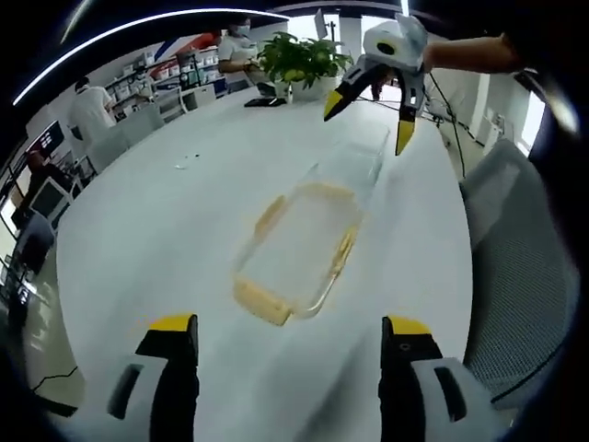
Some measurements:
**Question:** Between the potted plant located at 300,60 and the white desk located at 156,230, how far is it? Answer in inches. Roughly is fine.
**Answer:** 30 in

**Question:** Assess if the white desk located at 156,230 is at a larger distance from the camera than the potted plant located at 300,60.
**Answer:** No

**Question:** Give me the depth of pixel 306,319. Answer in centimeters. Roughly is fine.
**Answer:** 18 cm

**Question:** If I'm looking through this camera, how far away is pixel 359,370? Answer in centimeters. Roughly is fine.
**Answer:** 14 cm

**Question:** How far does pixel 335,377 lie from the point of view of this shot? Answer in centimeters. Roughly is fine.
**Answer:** 14 cm

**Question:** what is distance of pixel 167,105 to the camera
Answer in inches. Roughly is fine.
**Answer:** 82 in

